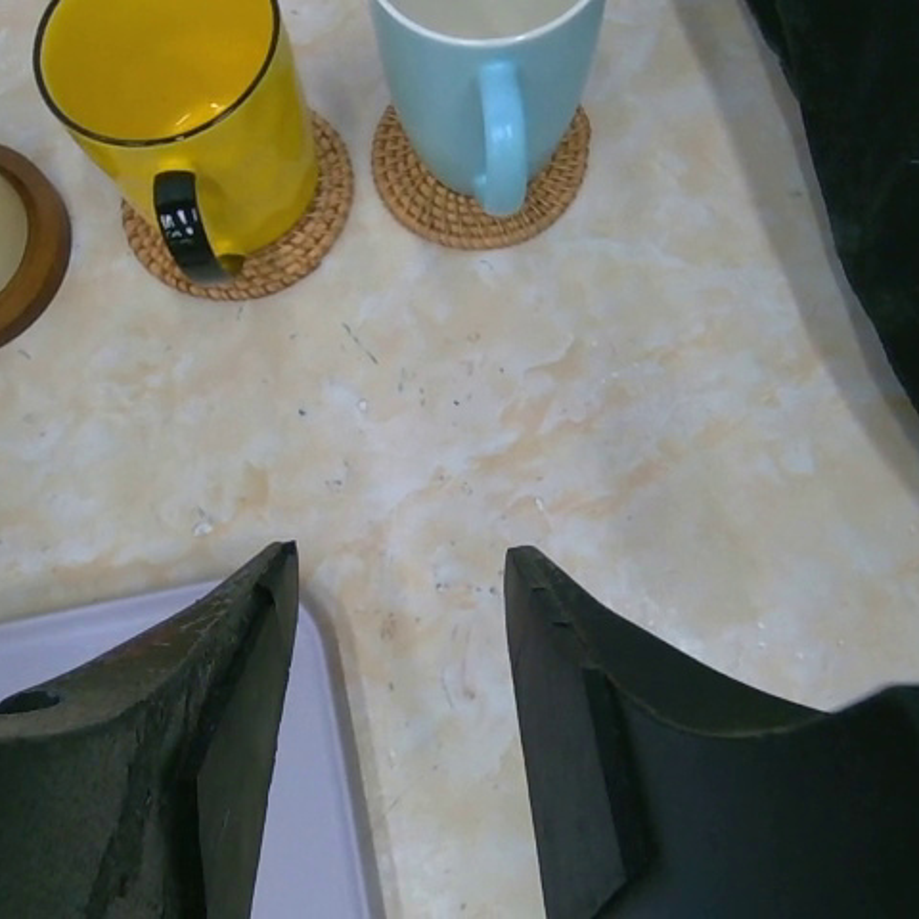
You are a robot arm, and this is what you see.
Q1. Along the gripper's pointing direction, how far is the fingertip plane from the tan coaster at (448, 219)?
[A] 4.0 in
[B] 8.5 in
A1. [B] 8.5 in

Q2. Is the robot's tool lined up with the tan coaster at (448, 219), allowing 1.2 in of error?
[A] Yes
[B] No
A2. [B] No

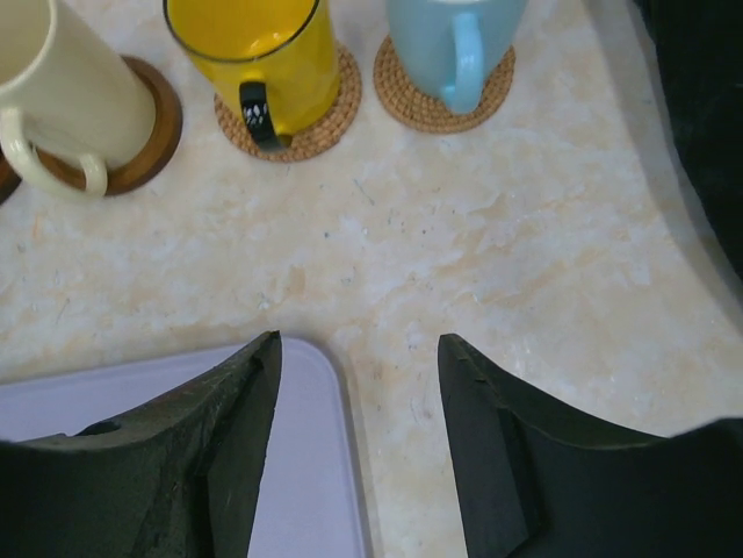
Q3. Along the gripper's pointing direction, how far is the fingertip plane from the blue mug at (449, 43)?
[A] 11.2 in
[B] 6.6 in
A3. [B] 6.6 in

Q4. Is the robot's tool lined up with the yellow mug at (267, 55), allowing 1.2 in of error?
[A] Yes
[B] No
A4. [B] No

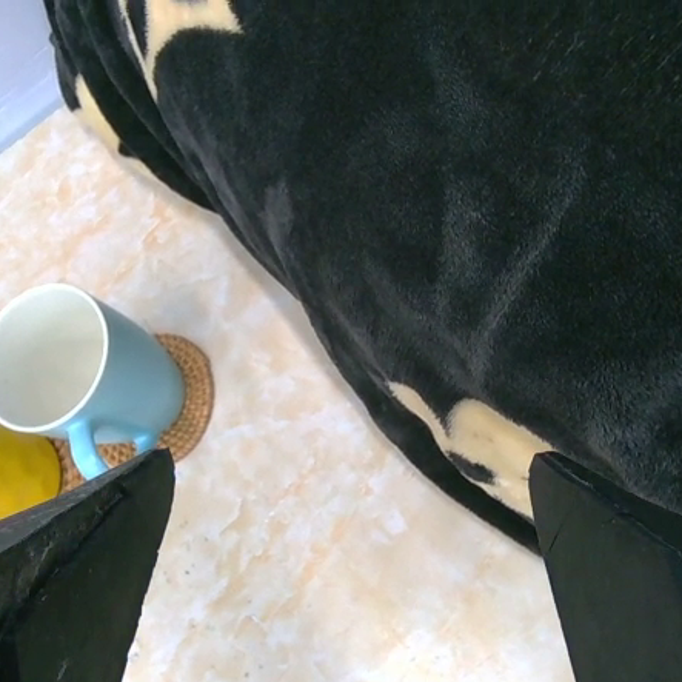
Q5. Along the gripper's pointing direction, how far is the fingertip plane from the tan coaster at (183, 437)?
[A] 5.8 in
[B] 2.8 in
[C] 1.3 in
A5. [A] 5.8 in

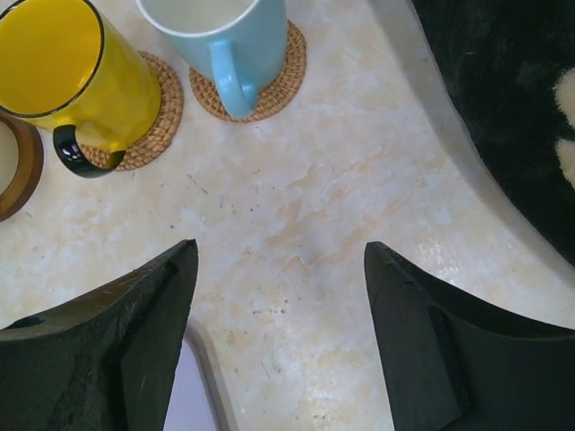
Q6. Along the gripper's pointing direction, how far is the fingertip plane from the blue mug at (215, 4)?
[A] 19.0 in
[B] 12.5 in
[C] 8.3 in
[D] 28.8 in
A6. [C] 8.3 in

